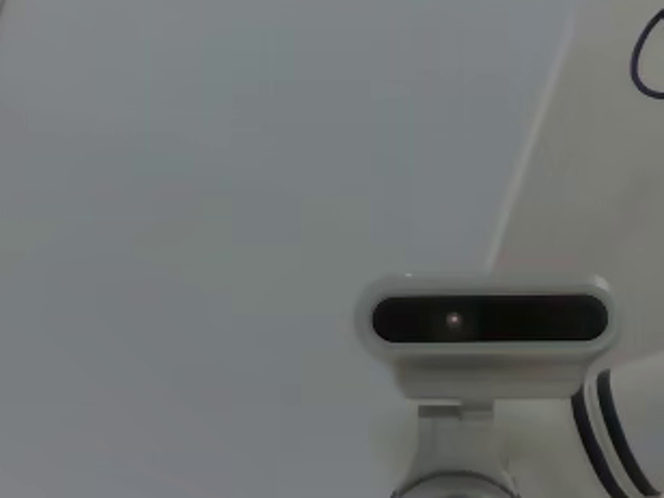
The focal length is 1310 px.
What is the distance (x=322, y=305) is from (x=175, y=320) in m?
0.104

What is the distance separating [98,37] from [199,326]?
216 millimetres

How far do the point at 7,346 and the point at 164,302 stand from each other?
0.390ft

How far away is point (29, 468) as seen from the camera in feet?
3.012

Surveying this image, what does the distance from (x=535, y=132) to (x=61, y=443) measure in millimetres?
392

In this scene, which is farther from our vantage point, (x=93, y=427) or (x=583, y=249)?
(x=583, y=249)

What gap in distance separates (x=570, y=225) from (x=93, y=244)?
960 millimetres

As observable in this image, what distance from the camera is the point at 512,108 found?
0.898 metres

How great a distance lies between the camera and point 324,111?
0.907 metres

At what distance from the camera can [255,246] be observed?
912 mm

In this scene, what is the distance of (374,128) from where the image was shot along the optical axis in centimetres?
90.5

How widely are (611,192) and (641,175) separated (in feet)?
0.141

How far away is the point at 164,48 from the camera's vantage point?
2.998 ft

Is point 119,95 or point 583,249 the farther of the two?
point 583,249

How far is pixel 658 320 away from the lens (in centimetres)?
173.0

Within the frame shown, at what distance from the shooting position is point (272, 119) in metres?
0.909

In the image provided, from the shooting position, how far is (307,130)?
2.978ft

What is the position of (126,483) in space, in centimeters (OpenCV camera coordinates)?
(-14.5, 16.6, 91.4)

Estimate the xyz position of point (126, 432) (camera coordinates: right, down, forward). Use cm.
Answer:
(-14.5, 13.0, 91.5)

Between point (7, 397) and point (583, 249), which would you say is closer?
point (7, 397)

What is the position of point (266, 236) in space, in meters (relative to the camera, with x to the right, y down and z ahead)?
(-0.046, -0.009, 0.911)
